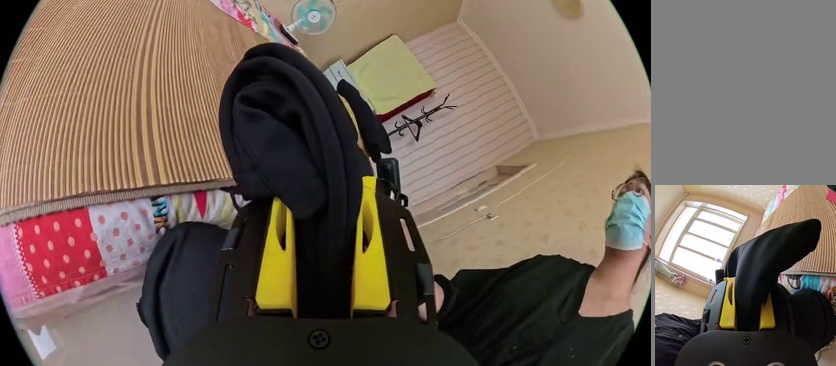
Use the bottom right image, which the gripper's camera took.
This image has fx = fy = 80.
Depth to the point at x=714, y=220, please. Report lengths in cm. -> About 157.4 centimeters from the camera.
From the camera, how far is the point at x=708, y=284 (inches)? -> Looks like 55.4 inches.
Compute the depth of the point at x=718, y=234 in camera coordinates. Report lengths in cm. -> About 159.2 centimeters from the camera.
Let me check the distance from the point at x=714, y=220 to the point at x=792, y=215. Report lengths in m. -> roughly 1.896 meters
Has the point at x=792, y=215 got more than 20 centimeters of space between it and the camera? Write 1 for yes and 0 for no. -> 1
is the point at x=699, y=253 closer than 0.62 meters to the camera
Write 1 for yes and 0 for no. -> 0
